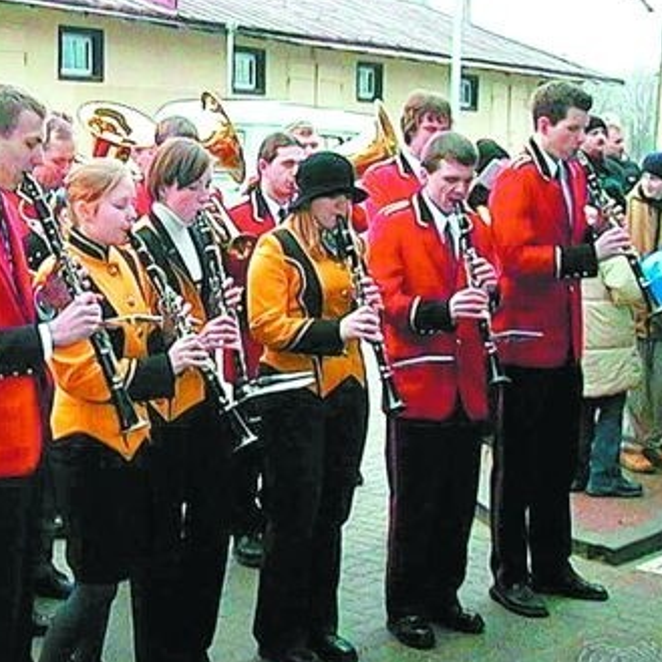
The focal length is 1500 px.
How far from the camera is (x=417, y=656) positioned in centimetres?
607

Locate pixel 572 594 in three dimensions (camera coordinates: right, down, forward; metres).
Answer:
(1.10, 1.20, 6.87)

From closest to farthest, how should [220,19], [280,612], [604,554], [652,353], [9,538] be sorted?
1. [9,538]
2. [280,612]
3. [604,554]
4. [652,353]
5. [220,19]

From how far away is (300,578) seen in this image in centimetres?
587

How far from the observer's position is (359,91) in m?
28.3

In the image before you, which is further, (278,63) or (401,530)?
(278,63)

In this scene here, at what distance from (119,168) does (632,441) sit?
5228 millimetres

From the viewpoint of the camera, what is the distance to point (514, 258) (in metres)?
6.48

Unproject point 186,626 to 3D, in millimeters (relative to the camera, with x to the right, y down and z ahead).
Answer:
(-535, 1092, 5592)

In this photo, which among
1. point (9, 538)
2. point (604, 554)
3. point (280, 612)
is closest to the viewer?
point (9, 538)

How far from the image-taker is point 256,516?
761 cm

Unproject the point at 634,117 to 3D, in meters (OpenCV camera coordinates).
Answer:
(11.09, -7.78, 54.63)

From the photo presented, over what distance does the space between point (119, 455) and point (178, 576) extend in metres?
0.84

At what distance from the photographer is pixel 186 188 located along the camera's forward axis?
5.32 meters

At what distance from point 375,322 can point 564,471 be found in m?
1.62

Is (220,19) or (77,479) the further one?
(220,19)

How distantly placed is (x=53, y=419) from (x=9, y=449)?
67 cm

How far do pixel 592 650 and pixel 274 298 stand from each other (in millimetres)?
1996

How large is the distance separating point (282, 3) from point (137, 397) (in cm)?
2557

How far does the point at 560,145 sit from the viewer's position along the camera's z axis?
6.55m

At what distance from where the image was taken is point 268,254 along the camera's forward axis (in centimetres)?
573

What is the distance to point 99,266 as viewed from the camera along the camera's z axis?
499 centimetres
